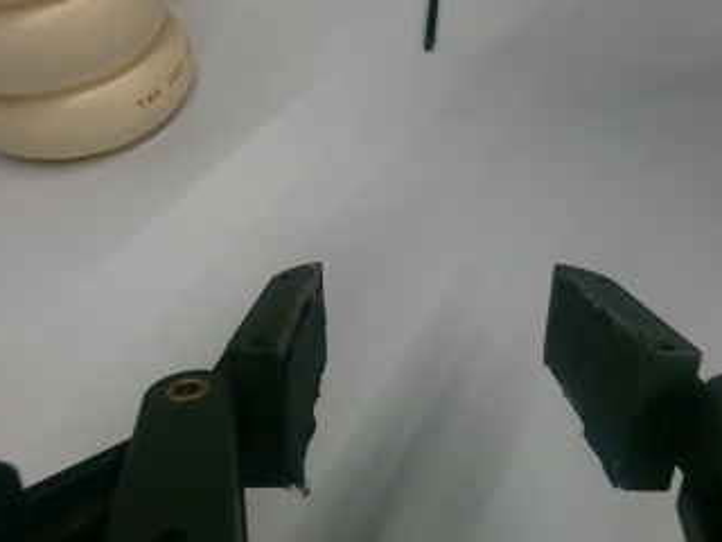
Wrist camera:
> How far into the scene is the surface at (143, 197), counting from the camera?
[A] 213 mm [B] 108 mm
[A]
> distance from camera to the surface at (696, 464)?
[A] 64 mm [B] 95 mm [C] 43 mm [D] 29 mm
[A]
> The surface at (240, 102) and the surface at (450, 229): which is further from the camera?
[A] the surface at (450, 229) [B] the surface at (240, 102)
[B]
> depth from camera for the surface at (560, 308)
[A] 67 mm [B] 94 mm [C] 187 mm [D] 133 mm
[B]
